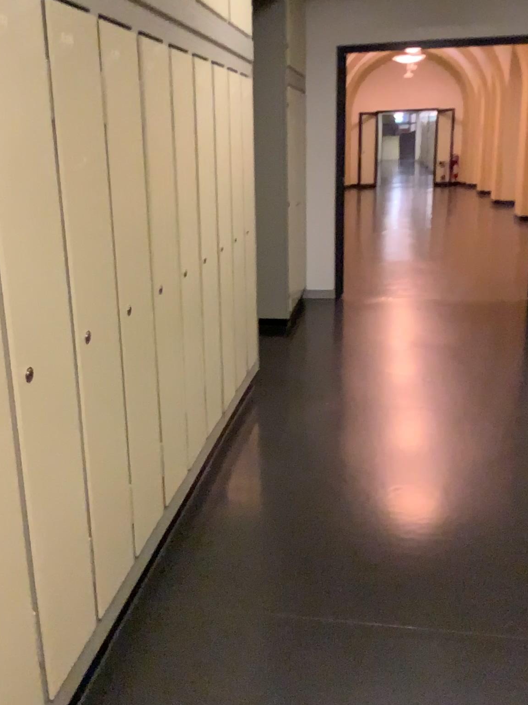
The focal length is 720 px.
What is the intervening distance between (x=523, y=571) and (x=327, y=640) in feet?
2.52

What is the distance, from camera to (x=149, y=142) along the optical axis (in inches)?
87.6

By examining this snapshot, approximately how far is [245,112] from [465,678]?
8.81 feet

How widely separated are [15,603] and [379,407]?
2732 millimetres

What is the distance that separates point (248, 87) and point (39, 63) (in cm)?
231

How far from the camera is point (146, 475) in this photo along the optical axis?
2.35 m

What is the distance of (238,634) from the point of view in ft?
7.25

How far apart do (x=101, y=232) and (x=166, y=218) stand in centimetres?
55

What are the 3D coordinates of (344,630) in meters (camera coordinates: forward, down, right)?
(2.23, 0.83, 0.24)

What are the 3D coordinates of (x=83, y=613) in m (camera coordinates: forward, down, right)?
(1.90, 0.68, -0.47)

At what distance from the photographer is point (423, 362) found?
4647 millimetres

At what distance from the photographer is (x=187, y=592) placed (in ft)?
7.93

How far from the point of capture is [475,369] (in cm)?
451

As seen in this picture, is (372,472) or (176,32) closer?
(176,32)

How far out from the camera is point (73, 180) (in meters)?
1.72

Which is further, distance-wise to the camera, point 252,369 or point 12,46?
point 252,369

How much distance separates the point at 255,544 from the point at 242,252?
62.7 inches

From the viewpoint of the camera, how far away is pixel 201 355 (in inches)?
118

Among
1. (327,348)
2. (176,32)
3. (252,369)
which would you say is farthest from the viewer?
(327,348)

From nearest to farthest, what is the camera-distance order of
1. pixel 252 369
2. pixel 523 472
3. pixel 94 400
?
pixel 94 400 → pixel 523 472 → pixel 252 369

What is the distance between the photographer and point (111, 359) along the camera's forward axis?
1969 millimetres

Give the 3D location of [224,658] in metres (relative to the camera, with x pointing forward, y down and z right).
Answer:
(2.11, 0.87, -0.11)

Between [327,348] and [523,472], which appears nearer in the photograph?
[523,472]
